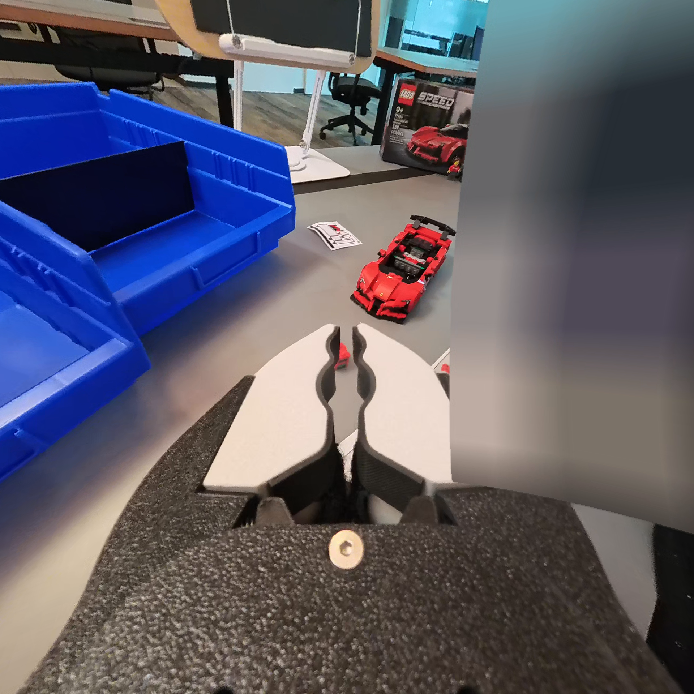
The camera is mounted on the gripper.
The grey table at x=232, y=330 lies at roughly 264 mm from the camera.
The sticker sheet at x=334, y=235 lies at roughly 398 mm from the camera.
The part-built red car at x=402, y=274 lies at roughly 324 mm from the camera.
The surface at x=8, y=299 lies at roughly 240 mm from the camera.
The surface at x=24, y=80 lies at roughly 2670 mm from the camera.
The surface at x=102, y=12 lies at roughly 1108 mm from the camera.
